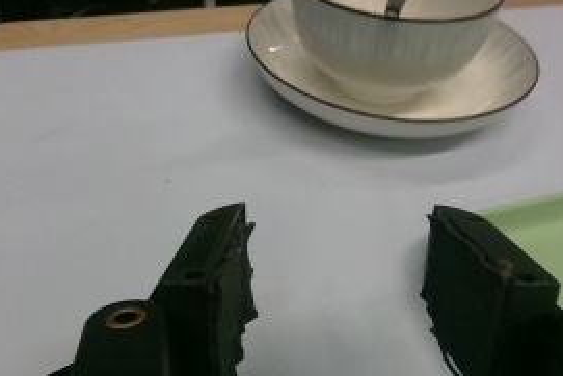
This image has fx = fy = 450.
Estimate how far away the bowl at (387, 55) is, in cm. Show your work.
Real size ≈ 9.2 cm
Edges: (302, 40), (483, 40)
Size in the image = 483 - 302 = 181 px
Distance = focal length × real size / size in the image = 450 × 9.2 / 181 = 22.9 cm
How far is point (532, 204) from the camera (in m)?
0.206
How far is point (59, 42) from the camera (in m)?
0.356
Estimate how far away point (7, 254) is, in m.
0.191
